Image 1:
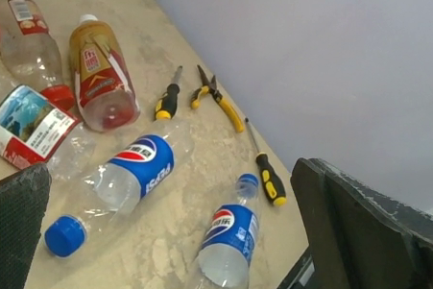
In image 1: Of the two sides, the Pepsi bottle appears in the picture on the left.
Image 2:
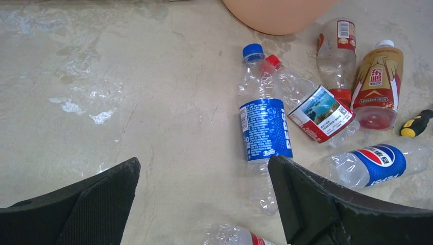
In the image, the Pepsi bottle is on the right.
